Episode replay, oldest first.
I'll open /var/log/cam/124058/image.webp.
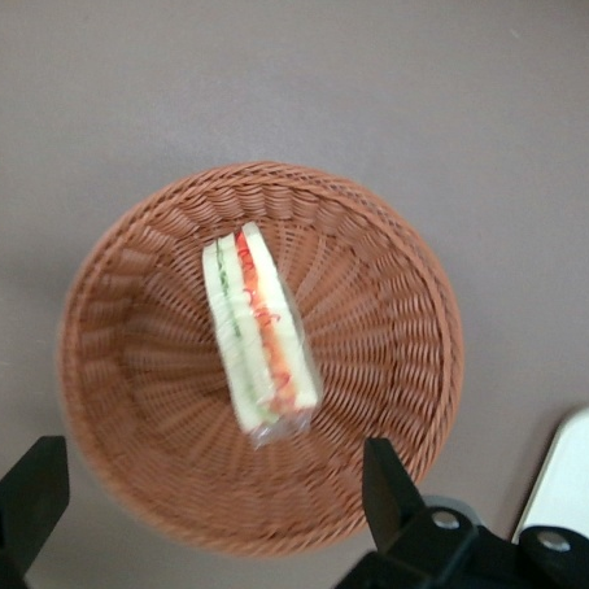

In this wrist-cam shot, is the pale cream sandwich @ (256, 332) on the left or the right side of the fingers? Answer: right
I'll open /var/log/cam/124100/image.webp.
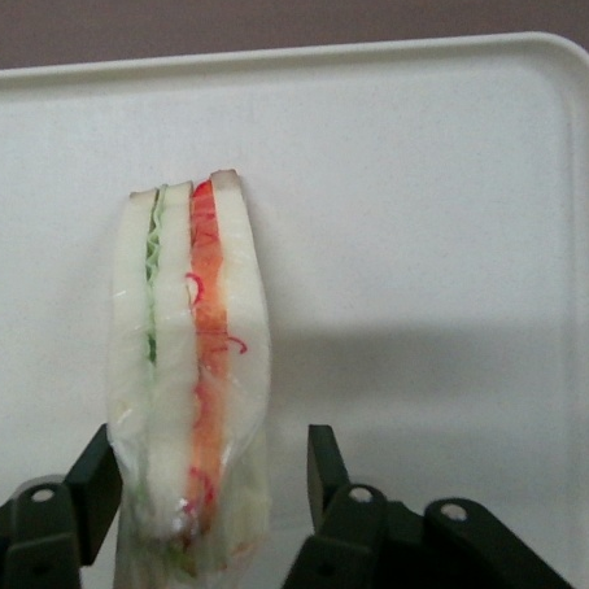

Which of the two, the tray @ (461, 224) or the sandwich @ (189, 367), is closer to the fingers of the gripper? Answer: sandwich
